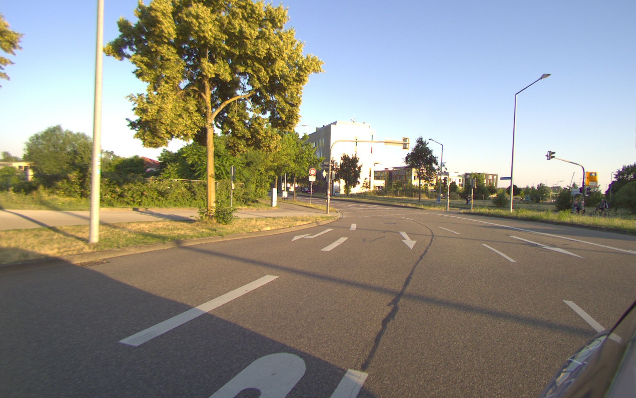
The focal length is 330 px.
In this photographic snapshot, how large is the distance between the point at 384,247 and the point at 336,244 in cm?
136

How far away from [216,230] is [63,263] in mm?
4869

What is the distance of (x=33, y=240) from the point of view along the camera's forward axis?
8038 mm

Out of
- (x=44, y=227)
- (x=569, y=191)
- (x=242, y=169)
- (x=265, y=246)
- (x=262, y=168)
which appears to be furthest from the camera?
(x=569, y=191)

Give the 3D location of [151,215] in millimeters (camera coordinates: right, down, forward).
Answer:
(-7297, 873, 14798)

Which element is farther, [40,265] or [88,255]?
[88,255]

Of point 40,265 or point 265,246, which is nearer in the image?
point 40,265

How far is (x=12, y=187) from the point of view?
18.7m

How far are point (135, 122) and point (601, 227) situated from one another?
21.1m

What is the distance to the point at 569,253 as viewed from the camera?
8595 millimetres

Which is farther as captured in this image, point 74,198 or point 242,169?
point 242,169

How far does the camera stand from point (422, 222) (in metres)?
18.2

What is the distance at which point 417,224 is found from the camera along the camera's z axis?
1674 cm

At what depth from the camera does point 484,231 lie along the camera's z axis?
14.3 m

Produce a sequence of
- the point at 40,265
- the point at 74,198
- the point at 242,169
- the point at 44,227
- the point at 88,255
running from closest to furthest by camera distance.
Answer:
the point at 40,265 < the point at 88,255 < the point at 44,227 < the point at 74,198 < the point at 242,169

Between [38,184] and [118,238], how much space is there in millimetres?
17970

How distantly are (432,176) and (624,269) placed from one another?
50187 mm

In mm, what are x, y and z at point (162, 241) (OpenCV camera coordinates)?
(-3918, 1146, 8532)

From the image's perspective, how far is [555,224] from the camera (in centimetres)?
1799

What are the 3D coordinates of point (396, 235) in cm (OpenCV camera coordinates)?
(302, 141, 1204)

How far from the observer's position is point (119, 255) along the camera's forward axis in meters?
7.22

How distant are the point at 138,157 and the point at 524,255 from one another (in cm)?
8504

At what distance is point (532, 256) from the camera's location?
27.1 ft
